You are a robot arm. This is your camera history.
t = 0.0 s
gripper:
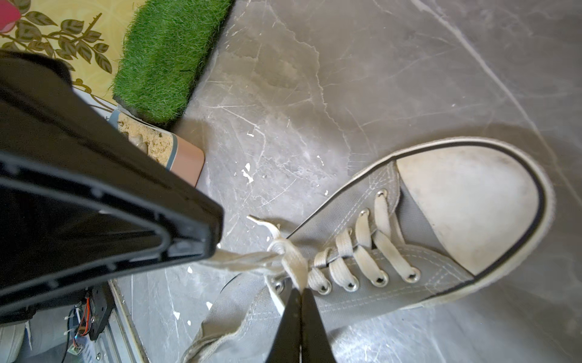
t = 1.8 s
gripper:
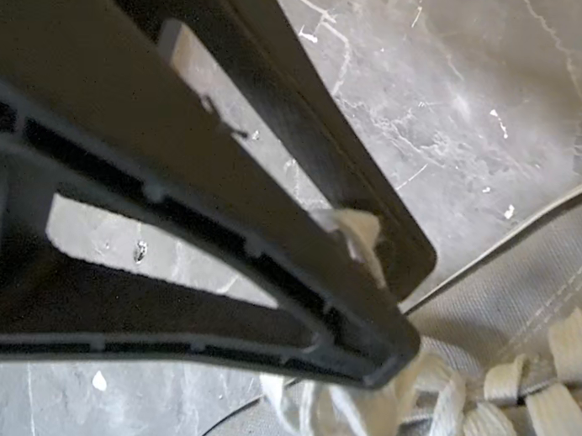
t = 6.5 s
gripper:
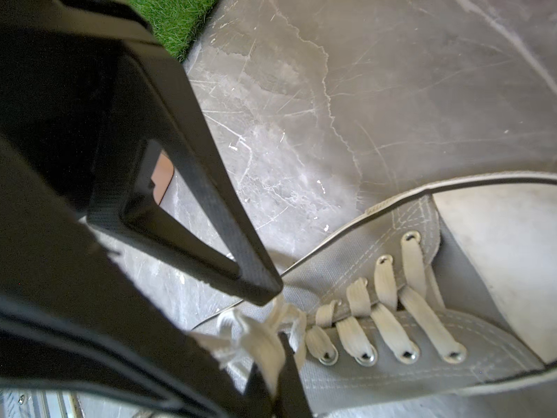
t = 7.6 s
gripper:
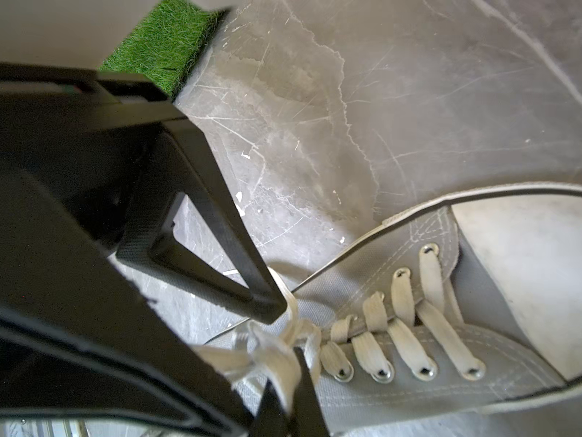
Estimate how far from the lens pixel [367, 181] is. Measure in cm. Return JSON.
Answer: {"answer_cm": 17.9}
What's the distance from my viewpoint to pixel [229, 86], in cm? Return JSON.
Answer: {"answer_cm": 27.9}
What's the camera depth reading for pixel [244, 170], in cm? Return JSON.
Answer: {"answer_cm": 23.7}
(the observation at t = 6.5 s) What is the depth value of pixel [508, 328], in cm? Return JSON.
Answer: {"answer_cm": 9.2}
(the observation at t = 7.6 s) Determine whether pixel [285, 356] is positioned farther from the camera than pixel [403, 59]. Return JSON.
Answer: {"answer": false}
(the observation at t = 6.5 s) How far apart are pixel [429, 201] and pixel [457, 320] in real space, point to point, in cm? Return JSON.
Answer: {"answer_cm": 5.2}
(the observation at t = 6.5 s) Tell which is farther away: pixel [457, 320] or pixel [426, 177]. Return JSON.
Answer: {"answer": "pixel [426, 177]"}
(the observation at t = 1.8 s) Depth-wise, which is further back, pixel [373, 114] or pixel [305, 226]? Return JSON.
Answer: {"answer": "pixel [373, 114]"}
